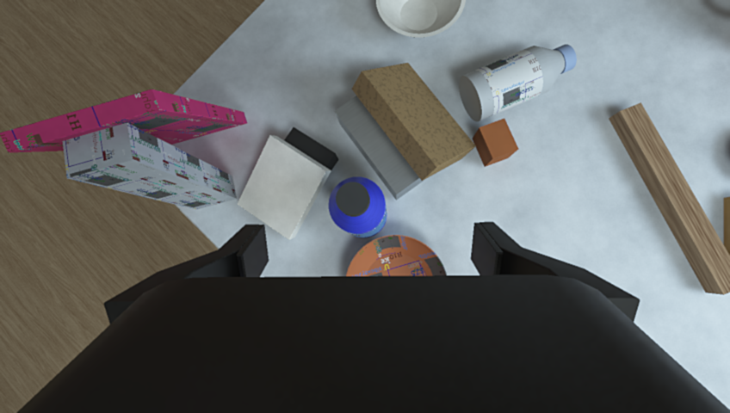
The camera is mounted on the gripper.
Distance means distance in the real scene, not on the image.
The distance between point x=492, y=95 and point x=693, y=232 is 26.2 cm.
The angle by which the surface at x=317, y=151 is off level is 0 deg.
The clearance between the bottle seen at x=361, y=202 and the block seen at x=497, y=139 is 13.0 cm.
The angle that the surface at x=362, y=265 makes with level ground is 53 deg.
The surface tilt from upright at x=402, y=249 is 40 deg.
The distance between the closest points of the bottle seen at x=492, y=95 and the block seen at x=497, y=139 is 1.0 cm.
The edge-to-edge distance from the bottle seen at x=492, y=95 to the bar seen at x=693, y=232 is 7.2 cm.
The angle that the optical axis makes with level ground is 81 deg.
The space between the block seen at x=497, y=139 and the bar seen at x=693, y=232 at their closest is 13.0 cm.
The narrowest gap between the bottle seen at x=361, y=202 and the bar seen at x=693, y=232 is 29.1 cm.
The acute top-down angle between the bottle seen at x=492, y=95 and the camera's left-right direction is 23 deg.
